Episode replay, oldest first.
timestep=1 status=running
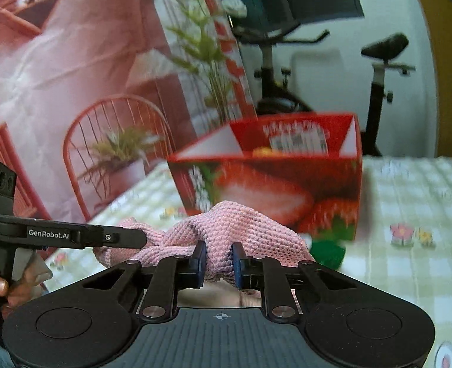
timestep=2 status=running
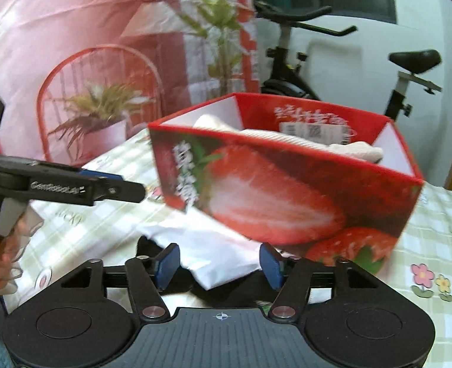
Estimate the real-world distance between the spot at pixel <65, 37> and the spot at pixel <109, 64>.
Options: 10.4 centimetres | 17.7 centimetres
17.7 centimetres
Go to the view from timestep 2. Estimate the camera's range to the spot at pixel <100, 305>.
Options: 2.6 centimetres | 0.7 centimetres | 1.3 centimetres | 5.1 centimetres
5.1 centimetres
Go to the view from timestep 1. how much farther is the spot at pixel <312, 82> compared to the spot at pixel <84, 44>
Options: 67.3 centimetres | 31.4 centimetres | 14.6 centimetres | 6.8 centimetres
67.3 centimetres
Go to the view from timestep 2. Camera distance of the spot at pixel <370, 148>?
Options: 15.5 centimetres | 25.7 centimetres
25.7 centimetres
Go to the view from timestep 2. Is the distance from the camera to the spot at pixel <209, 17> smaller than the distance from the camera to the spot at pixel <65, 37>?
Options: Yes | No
No
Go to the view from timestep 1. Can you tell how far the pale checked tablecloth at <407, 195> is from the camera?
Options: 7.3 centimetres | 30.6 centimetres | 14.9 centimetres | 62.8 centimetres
30.6 centimetres
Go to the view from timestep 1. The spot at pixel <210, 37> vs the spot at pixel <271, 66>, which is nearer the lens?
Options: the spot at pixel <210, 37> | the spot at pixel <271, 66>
the spot at pixel <210, 37>
